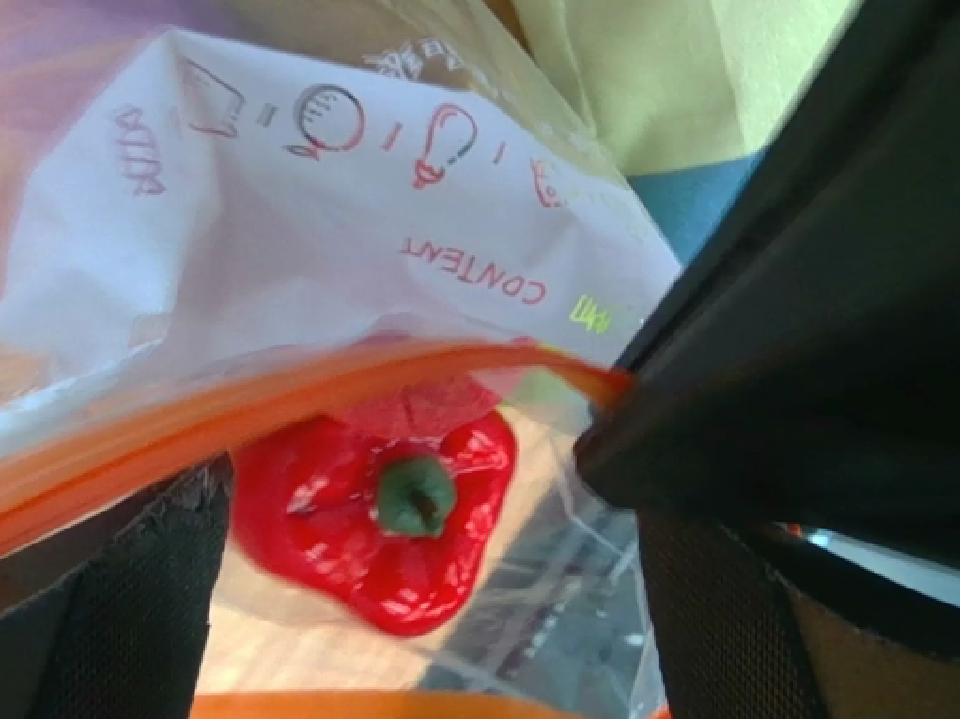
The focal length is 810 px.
Q1. Work out how far the gripper fingertips are from the red pepper seen at (386, 500). (Unit: inches) Use a full sentence.
A1. The gap from the gripper tips to the red pepper seen at (386, 500) is around 0.4in.

